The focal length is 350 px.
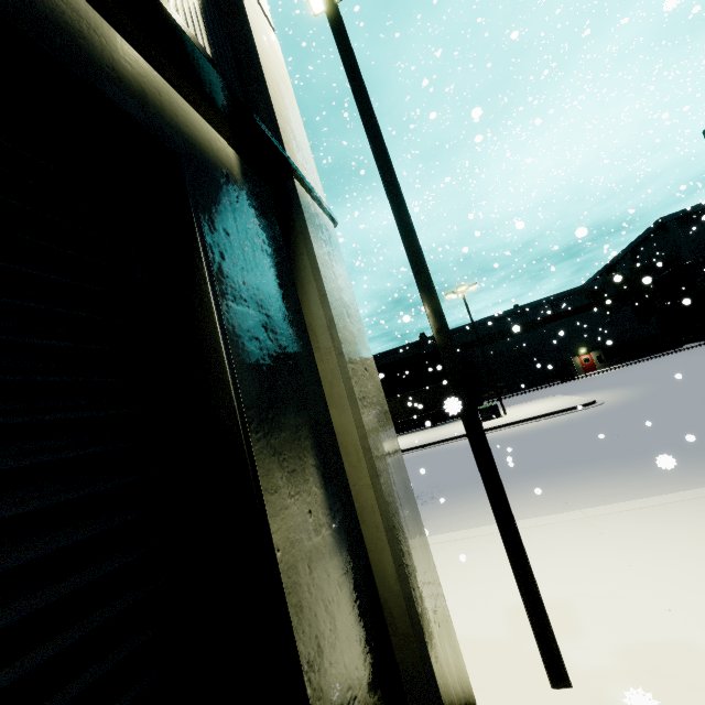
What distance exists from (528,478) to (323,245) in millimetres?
10242

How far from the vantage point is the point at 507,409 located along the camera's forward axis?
2925 cm

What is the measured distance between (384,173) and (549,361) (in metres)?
49.1

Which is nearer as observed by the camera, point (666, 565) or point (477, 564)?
point (666, 565)

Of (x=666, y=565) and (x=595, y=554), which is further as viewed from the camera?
(x=595, y=554)

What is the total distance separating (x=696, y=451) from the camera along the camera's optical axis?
8.73 m

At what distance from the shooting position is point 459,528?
820 centimetres

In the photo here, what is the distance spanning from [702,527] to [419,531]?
16.3 ft

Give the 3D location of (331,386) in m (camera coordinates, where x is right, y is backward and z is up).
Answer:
(-0.16, -2.57, -0.25)

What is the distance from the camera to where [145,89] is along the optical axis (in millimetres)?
1715

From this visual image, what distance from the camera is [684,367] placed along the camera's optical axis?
25359 mm

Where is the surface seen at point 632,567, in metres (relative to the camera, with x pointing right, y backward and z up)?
(3.64, -4.57, -2.79)

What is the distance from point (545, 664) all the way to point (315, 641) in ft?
9.86

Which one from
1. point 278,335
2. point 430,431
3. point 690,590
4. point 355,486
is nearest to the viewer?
point 278,335

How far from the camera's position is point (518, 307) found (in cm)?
4753

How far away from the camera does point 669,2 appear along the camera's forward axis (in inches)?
169

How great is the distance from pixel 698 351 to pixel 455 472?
116ft

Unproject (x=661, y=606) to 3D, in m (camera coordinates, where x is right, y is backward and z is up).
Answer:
(3.33, -3.80, -2.74)

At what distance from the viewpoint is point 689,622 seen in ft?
11.5

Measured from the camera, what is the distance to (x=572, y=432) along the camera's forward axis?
584 inches

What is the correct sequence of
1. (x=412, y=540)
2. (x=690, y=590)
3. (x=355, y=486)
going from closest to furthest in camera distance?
(x=355, y=486)
(x=412, y=540)
(x=690, y=590)

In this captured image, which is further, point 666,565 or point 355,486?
point 666,565

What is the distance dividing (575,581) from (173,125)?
638 cm
